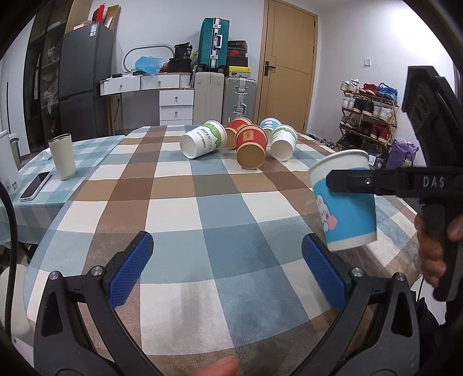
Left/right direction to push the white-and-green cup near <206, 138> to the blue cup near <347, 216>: right.
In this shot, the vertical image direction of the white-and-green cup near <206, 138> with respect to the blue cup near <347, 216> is up.
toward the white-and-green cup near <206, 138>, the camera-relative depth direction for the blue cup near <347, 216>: farther
